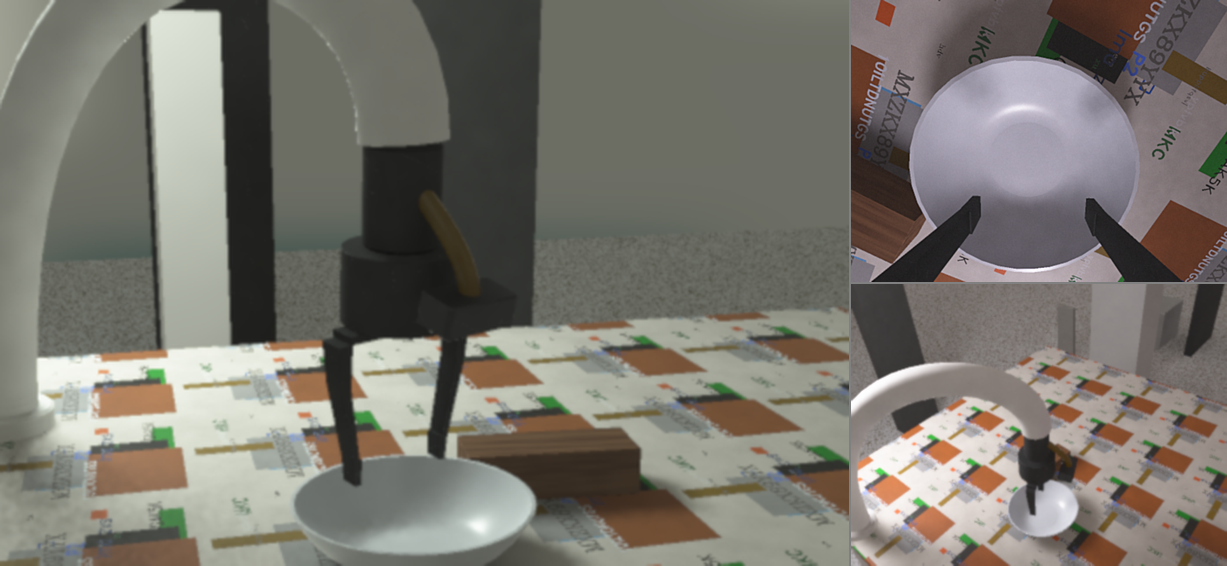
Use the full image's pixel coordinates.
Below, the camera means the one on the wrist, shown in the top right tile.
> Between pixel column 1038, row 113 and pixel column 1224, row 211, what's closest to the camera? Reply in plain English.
Pixel column 1038, row 113 is nearer the lens.
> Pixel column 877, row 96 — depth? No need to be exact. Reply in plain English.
Maybe 0.18 m.
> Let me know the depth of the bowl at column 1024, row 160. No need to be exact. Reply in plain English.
The bowl at column 1024, row 160 sits about 0.19 m away.
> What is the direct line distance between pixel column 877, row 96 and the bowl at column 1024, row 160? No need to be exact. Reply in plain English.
I'd say 0.15 m.
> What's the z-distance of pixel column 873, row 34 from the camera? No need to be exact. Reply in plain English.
Roughly 0.17 m from the viewpoint.
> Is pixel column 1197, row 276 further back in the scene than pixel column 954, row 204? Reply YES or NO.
YES
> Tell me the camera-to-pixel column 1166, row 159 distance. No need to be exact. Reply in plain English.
Pixel column 1166, row 159 sits about 0.20 m away.
